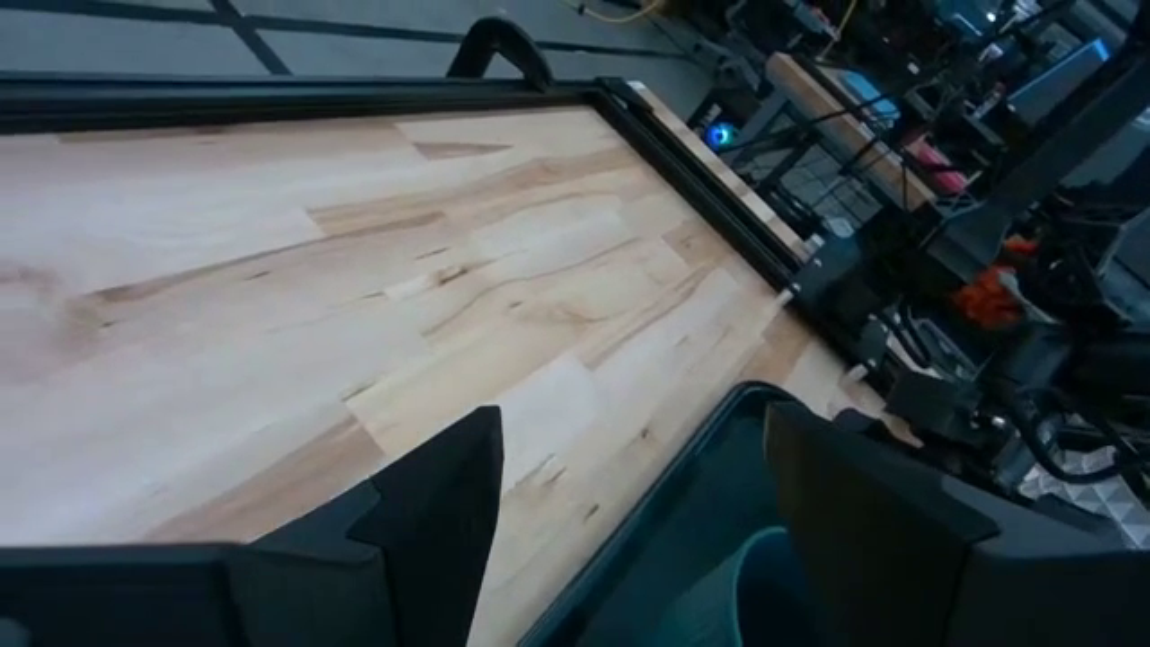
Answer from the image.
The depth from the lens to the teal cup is 232 millimeters.
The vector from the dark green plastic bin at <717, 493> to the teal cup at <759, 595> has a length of 140 millimeters.
